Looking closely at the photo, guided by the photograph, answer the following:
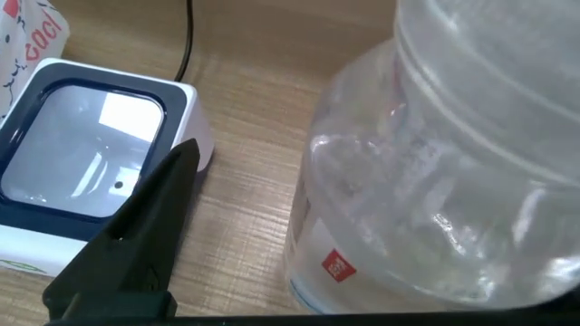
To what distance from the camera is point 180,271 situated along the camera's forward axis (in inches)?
7.17

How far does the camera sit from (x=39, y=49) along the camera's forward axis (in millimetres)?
206

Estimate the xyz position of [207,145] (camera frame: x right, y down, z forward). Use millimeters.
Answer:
(-57, -11, 208)

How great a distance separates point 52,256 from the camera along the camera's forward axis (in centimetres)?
13.7

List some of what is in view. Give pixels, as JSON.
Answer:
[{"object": "scanner", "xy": [91, 155]}]

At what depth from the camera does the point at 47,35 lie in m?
0.215

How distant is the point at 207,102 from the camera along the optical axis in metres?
0.240

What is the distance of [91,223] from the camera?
0.144m

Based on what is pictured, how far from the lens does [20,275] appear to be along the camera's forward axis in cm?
17.4

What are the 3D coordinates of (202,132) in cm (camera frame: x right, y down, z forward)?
(-5.8, -1.9, 19.8)

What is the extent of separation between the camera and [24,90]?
0.576ft
